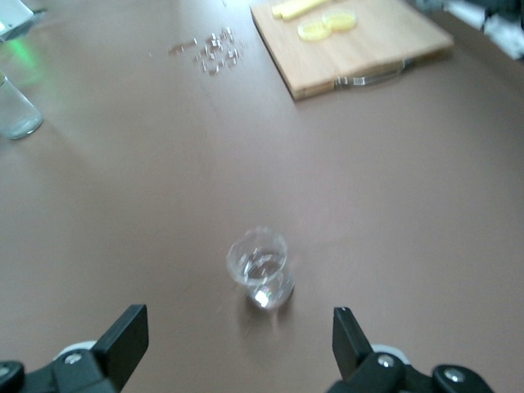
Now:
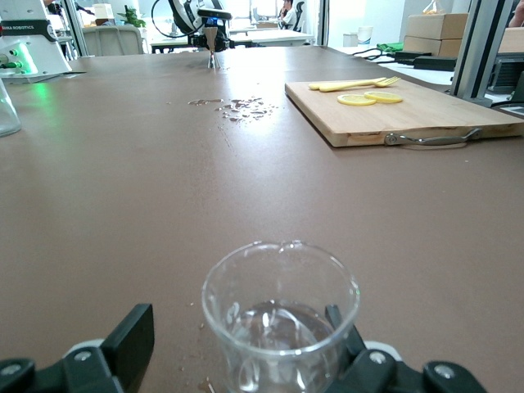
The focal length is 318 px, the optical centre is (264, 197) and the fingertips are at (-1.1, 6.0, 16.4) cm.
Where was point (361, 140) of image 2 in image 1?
[315, 91]
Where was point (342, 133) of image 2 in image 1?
[299, 89]
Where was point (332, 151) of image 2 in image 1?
[294, 105]
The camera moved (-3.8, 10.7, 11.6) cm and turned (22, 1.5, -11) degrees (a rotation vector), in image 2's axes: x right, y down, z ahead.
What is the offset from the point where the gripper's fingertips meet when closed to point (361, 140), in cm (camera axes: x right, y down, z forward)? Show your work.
Same point in image 1: (315, 91)
Lens distortion: small
With the camera's turn undone = (315, 91) rotated by (-22, -1.5, 11) degrees = (311, 226)
Parallax in y = 226 - 140 = 86 px
Pixels from centre = 226 - 197 = 29 px
Depth = (focal length * move down - pixels from centre * move ahead) / parallax = (318 * 10.7 - 29 * 11.6) / 86 = (3402.6 - 336.4) / 86 = 3066.2 / 86 = 35.7 cm
Right of the camera ~ 11.0 cm
Down from the camera ~ -6.5 cm
From the fingertips = (right, down, depth) - fingertips = (11.0, -6.5, 35.7) - (-1.1, 6.0, 16.4) = (12.1, -12.5, 19.3) cm
If I closed now, would that point be between the fingertips? no
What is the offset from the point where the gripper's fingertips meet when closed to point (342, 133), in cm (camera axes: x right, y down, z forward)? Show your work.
Same point in image 1: (299, 89)
Lens distortion: small
With the camera's turn undone = (299, 89) rotated by (-22, -1.5, 11) degrees = (297, 222)
Parallax in y = 222 - 133 = 89 px
Pixels from centre = 222 - 197 = 25 px
Depth = (focal length * move down - pixels from centre * move ahead) / parallax = (318 * 10.7 - 25 * 11.6) / 89 = (3402.6 - 290) / 89 = 3112.6 / 89 = 35.0 cm
Right of the camera ~ 8.7 cm
Down from the camera ~ -7.1 cm
From the fingertips = (right, down, depth) - fingertips = (8.7, -7.1, 35.0) - (-1.1, 6.0, 16.4) = (9.8, -13.1, 18.6) cm
If I closed now, would that point be between the fingertips? no
